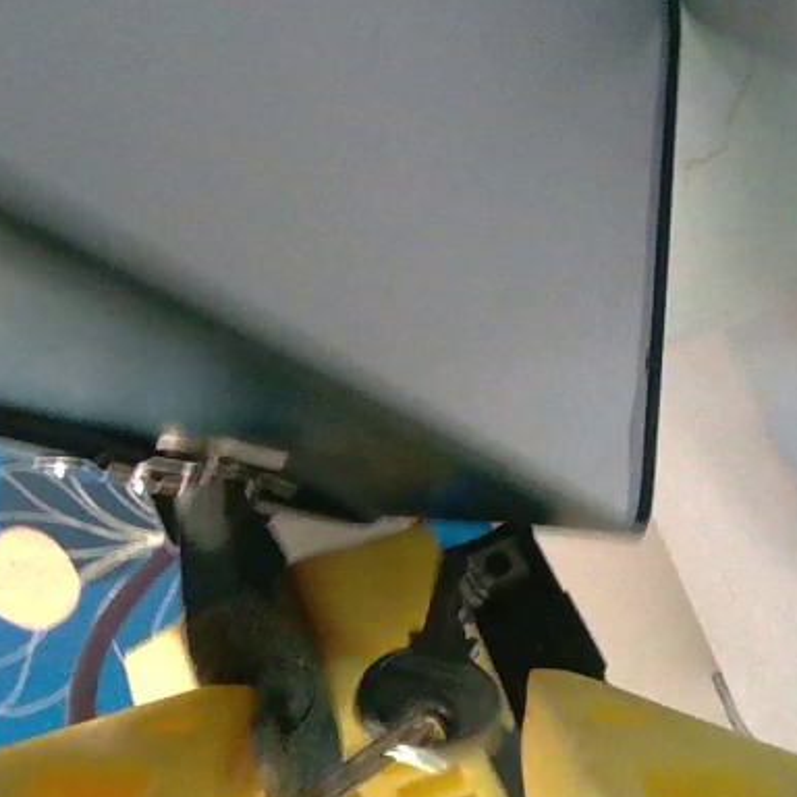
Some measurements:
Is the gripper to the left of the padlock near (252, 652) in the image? Nope.
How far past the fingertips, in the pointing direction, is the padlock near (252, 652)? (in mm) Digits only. 8
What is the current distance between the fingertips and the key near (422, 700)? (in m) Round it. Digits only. 0.02
